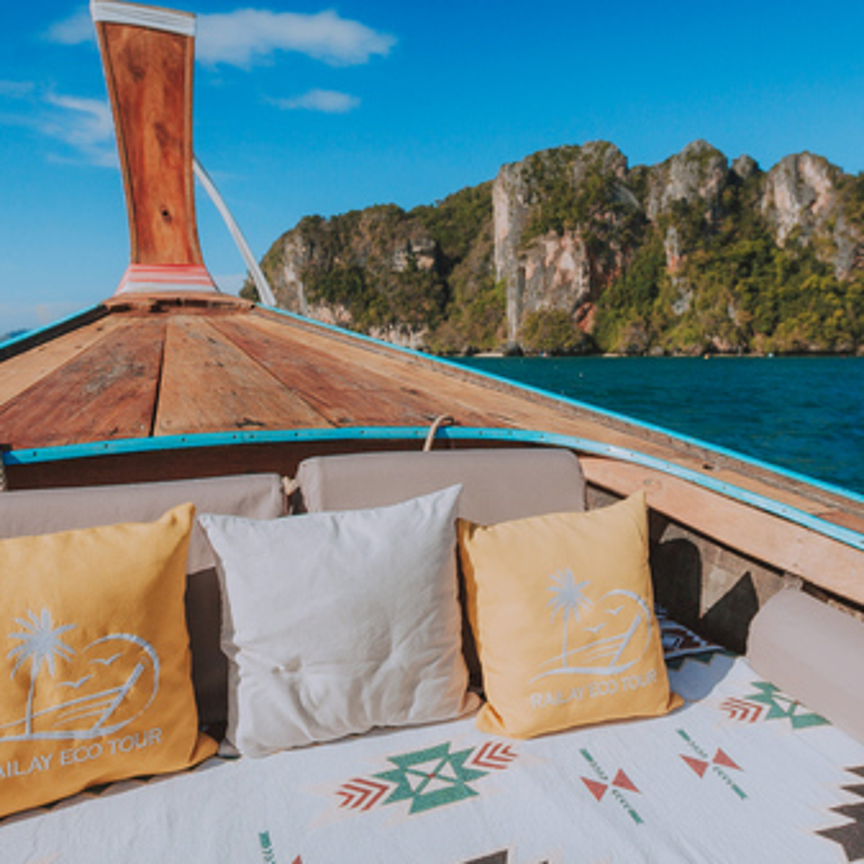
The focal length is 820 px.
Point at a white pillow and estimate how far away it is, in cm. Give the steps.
Position in the image: (339, 621)
Opposite edges: (226, 696), (457, 547)
Size in pixels = sqrt((457 - 226)^2 + (696 - 547)^2) = 275 px
True size: about 45.0 cm
Distance = focal length * true size / size in pixels = 820 * 45.0 / 275 = 134.2 cm
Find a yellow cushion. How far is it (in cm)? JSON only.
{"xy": [42, 667], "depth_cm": 119.0}
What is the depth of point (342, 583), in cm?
133.4
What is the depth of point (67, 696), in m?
1.20
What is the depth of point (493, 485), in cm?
158.1
